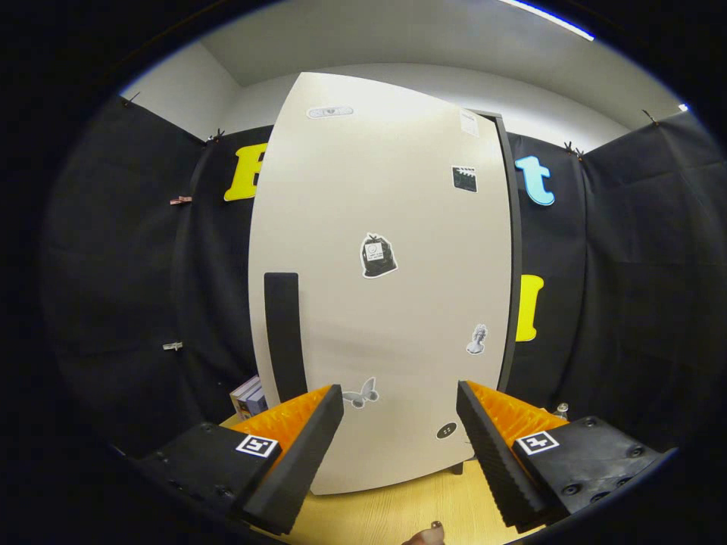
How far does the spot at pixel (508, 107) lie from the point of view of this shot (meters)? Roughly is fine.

0.73 m

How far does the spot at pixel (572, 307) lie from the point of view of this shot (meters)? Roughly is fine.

0.70 m

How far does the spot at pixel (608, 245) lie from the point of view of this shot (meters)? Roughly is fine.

0.57 m

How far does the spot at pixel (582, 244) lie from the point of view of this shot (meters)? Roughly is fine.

0.69 m

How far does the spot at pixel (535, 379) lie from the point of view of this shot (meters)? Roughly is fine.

0.73 m

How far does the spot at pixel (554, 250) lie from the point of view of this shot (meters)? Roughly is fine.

0.71 m

